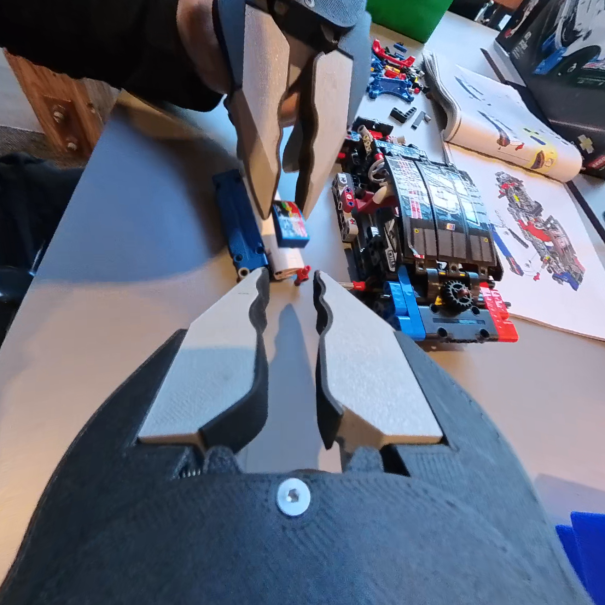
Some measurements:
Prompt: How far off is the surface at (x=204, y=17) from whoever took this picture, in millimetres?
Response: 177

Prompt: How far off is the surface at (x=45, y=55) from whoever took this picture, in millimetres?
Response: 238

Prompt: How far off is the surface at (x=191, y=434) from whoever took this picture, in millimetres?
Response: 63

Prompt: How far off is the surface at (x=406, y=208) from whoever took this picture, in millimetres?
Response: 188

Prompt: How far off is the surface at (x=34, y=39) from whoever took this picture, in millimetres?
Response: 226

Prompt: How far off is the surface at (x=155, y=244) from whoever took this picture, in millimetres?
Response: 199

